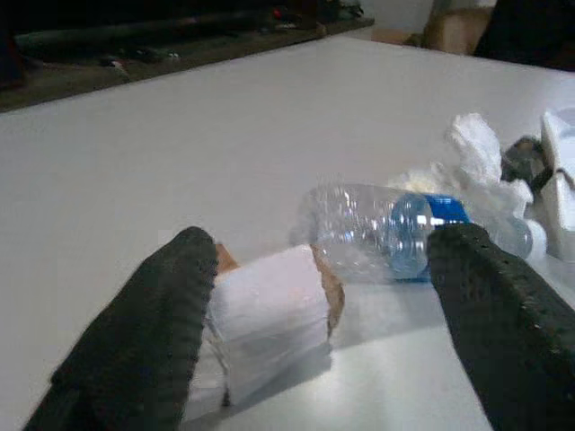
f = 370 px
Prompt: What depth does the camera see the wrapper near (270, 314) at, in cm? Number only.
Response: 16.6

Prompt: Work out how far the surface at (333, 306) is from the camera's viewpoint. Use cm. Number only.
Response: 17.5

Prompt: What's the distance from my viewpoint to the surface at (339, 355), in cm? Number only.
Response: 19.6

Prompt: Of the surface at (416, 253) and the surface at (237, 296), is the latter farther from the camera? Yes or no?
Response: No

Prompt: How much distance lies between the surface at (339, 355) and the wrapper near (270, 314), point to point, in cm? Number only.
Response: 5.6

